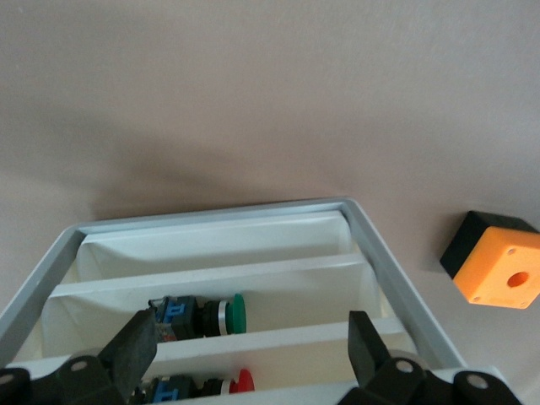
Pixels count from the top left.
Depth of the green-capped button at (234, 313) from the viewer?
about 9.8 inches
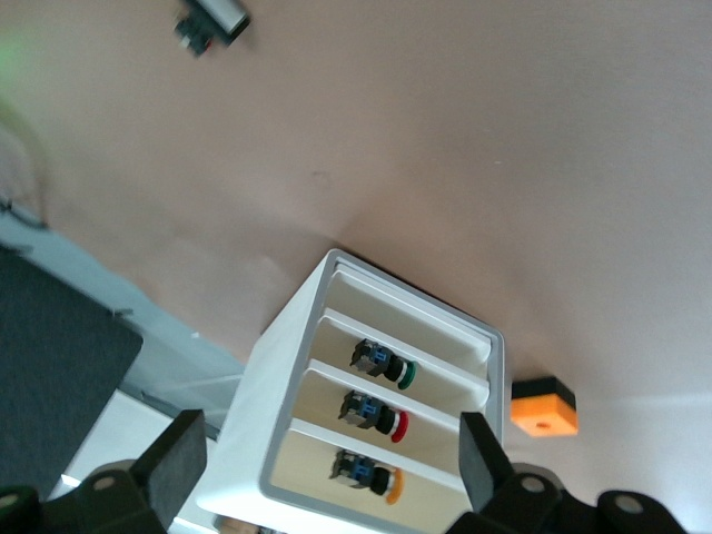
Depth of the button at (368, 476) from the viewer?
about 18.3 inches
